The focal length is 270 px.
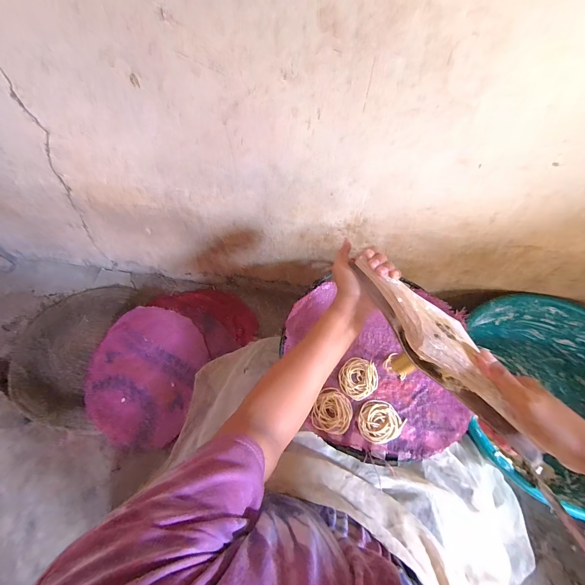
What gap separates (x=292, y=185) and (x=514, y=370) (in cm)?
76.9

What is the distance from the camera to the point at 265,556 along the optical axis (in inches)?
8.47

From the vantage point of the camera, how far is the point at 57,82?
42.1cm

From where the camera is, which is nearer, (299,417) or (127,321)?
(299,417)

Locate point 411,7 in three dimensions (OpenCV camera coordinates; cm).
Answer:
(12.6, -30.1, 28.8)

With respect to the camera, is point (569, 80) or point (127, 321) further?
point (127, 321)

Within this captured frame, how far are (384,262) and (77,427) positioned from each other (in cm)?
85.1

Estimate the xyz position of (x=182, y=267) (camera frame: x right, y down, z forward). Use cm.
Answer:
(-34.5, -7.9, 85.5)

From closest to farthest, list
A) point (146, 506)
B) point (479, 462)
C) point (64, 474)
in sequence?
point (146, 506) < point (479, 462) < point (64, 474)

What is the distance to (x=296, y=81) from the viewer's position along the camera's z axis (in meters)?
0.364

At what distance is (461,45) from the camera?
30.6 centimetres

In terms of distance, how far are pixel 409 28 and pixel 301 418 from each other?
488 mm

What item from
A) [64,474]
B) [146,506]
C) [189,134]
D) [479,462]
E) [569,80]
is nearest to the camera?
[146,506]

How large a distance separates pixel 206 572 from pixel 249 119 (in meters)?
0.509

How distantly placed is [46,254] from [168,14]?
0.920 m

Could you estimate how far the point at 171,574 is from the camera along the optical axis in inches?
6.46

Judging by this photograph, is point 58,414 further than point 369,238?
Yes

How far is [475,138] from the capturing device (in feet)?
1.278

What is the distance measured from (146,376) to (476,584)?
2.719 feet

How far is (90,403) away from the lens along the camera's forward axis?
0.722 meters

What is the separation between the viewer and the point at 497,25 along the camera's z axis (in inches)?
11.36

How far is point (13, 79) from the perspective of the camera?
42.7 cm

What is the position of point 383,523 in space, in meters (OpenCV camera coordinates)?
(0.148, 0.375, 0.442)
